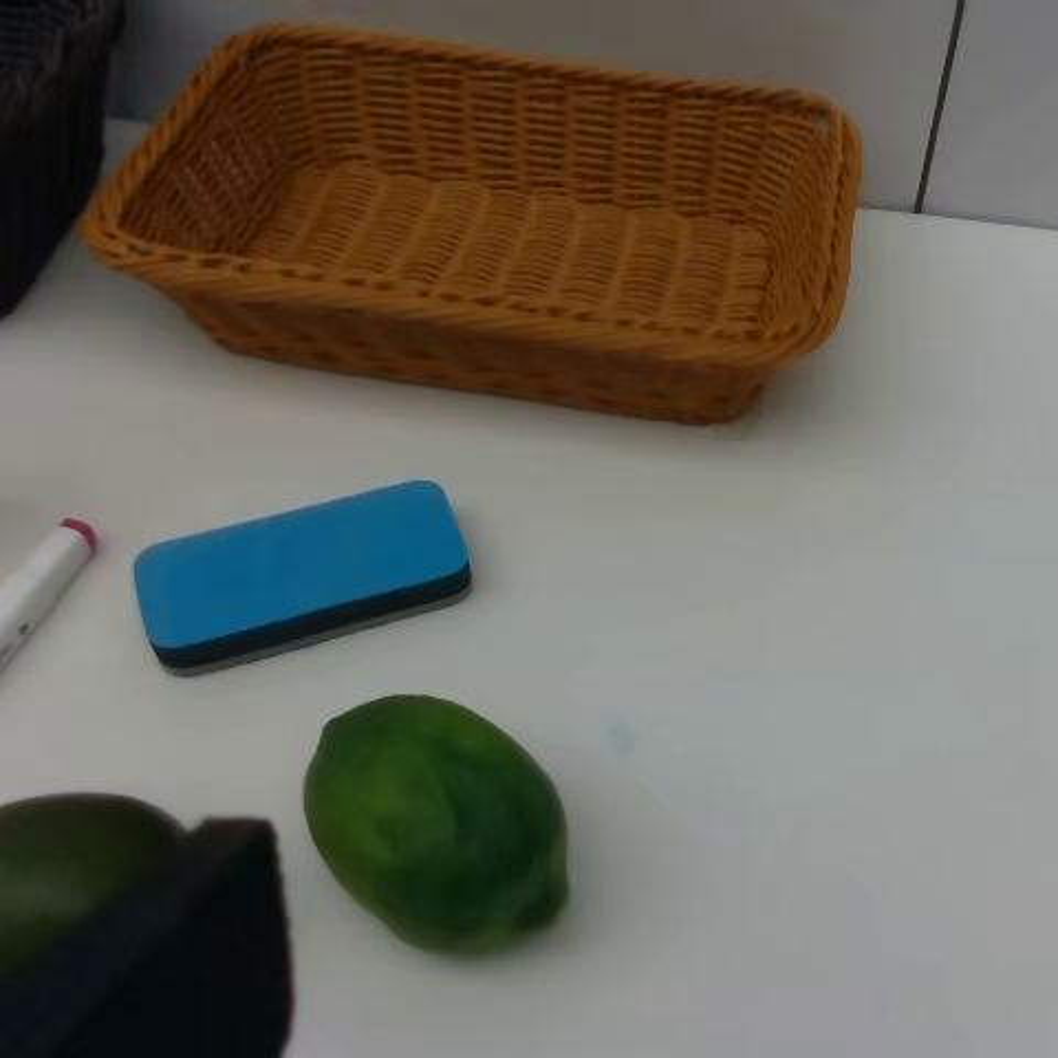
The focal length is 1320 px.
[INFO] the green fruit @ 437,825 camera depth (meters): 0.36
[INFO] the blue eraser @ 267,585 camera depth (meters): 0.46
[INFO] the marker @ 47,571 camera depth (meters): 0.47
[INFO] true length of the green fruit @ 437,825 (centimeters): 9
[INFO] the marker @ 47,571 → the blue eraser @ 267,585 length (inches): 3
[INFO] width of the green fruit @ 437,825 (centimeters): 6
